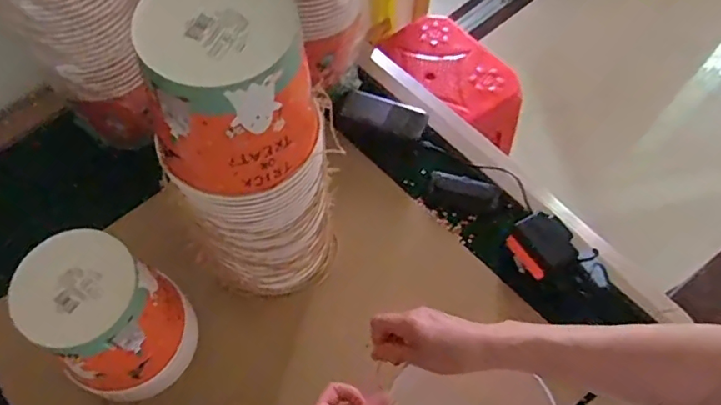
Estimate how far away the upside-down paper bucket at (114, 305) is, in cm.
58.5
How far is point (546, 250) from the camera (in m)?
0.655
